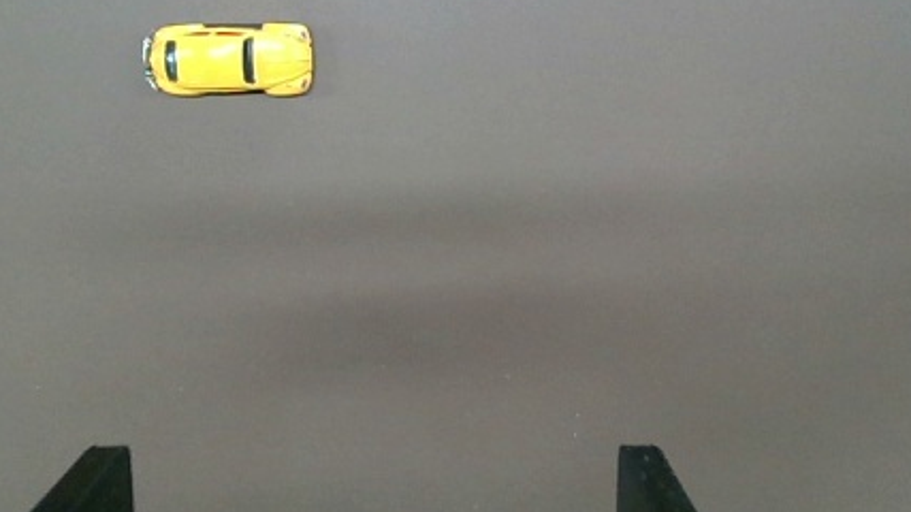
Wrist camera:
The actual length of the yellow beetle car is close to 10.9 centimeters.
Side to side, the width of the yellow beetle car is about 4.3 centimeters.
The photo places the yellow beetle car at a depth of 52.9 centimeters.
